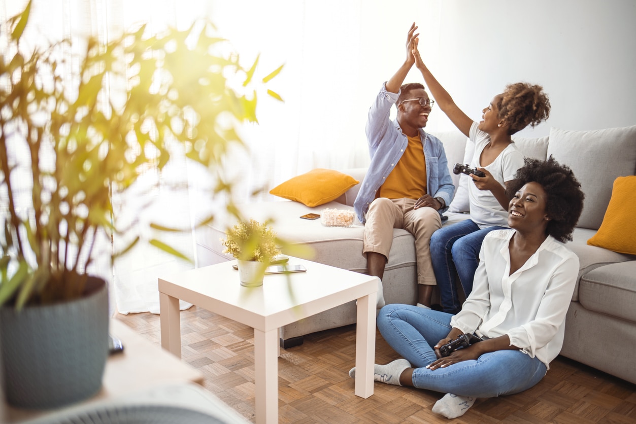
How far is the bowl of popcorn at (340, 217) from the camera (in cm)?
246.3
